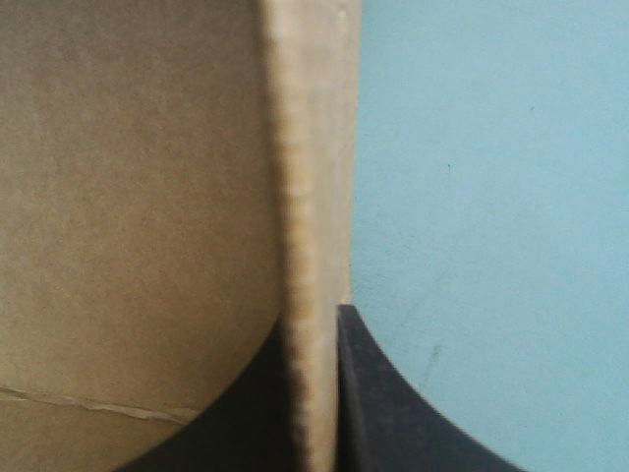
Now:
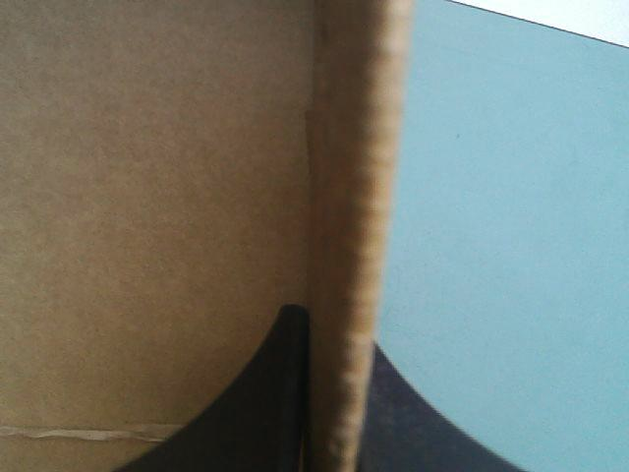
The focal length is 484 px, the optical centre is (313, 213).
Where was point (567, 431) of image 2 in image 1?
[605, 410]
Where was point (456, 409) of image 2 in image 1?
[494, 377]
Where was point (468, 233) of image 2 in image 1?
[525, 204]
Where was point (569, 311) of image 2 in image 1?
[622, 292]
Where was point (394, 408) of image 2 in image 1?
on the gripper
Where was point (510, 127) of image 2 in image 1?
[582, 98]
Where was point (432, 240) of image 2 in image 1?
[487, 208]
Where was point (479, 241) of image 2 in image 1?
[535, 213]
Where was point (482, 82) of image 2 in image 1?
[556, 48]
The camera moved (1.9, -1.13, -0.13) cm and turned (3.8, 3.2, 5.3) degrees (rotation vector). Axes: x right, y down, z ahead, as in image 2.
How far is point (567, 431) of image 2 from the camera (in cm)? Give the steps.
Same point in image 1: (605, 410)
Lens distortion: small
With the camera's turn undone = (605, 410) rotated by (-3.8, -3.2, -5.3) degrees = (595, 414)
Shift in x = 595 − 567 = 28 px
Pixels from centre = 595 − 313 = 282 px
Depth = (focal length × move right − pixels from centre × move ahead) / shift = (484 × 1.9 − 282 × (-0.13)) / 28 = (919.6 − (-36.66)) / 28 = 956.26 / 28 = 34.2 cm
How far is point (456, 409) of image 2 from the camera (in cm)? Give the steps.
Same point in image 1: (494, 377)
Lens distortion: small
With the camera's turn undone = (494, 377) rotated by (-3.8, -3.2, -5.3) degrees = (483, 393)
Shift in x = 483 − 456 = 27 px
Pixels from centre = 483 − 313 = 170 px
Depth = (focal length × move right − pixels from centre × move ahead) / shift = (484 × 1.9 − 170 × (-0.13)) / 27 = (919.6 − (-22.1)) / 27 = 941.7 / 27 = 34.9 cm
